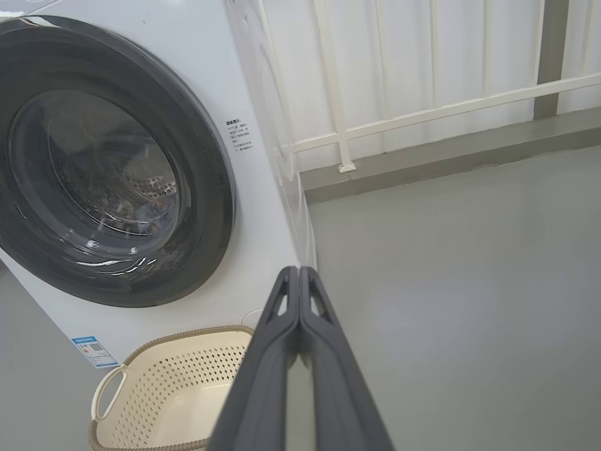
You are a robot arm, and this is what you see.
Is the white railing at pixel (451, 109) set back farther from the camera than the basket at pixel (170, 342)?
Options: Yes | No
-> Yes
How far away from the viewer does point (443, 413) sit?
Options: 0.461 meters | 0.757 meters | 1.242 meters
-> 0.461 meters
Compare the depth of point (92, 161) and point (449, 307). Which is farther?
Options: point (92, 161) | point (449, 307)
-> point (449, 307)
Compare the depth of point (28, 418) and point (354, 61). Which is farther?
Options: point (354, 61) | point (28, 418)
-> point (354, 61)
How far back from the lens is point (428, 409)?
Options: 0.472 meters | 0.770 meters
-> 0.472 meters
For this image, determine the depth of point (538, 161).
Options: 0.615 meters | 1.034 meters
-> 1.034 meters
Using depth, how far is the white railing at pixel (451, 109) from the basket at pixel (170, 342)?
Options: 1.134 meters | 2.281 meters
-> 1.134 meters
